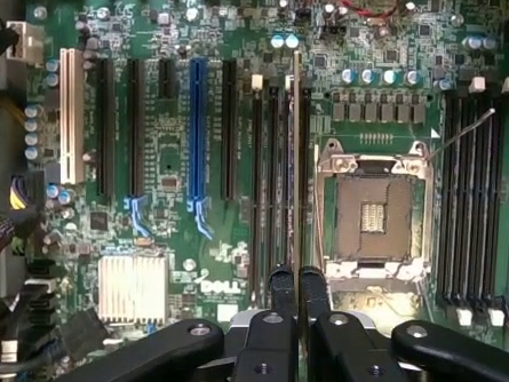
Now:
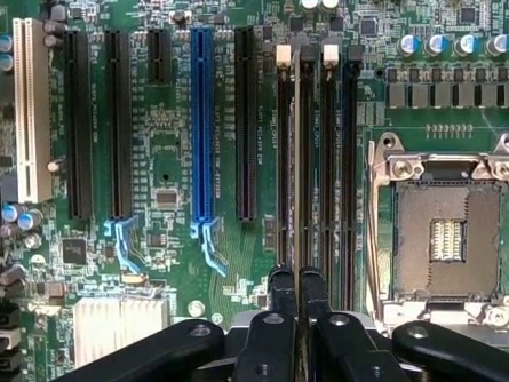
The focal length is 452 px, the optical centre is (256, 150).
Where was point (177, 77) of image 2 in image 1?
[179, 93]
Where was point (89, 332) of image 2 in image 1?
[110, 281]
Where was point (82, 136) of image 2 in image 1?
[109, 136]
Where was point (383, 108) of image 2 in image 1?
[329, 120]
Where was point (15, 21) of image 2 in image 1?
[62, 50]
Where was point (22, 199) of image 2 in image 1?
[63, 181]
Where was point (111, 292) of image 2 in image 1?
[125, 252]
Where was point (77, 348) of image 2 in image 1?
[100, 293]
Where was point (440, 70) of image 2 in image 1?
[371, 94]
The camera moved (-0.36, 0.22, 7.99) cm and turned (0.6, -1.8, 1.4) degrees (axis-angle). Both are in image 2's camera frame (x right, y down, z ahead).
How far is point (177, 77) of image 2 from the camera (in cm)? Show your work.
Match in image 1: (179, 93)
Lens distortion: small
With the camera's turn undone = (179, 93) rotated by (-0.6, 1.8, -1.4) degrees = (192, 100)
Disparity in y = 100 - 77 = 23 px
Pixels from centre = 100 - 150 = -50 px
Depth = (focal length * move down - pixels from centre * move ahead) / disparity = (452 * 0.22 - (-50) * 7.99) / 23 = (99.44 - (-399.5)) / 23 = 498.94 / 23 = 21.7 cm
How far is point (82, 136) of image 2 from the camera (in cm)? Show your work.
Match in image 1: (109, 136)
Lens distortion: small
With the camera's turn undone = (109, 136) rotated by (-0.6, 1.8, -1.4) degrees = (124, 144)
Disparity in x = 124 - 82 = 42 px
Pixels from centre = 124 - 256 = -132 px
Depth = (focal length * move right - pixels from centre * move ahead) / disparity = (452 * (-0.36) - (-132) * 7.99) / 42 = (-162.72 - (-1054.68)) / 42 = 891.96 / 42 = 21.2 cm
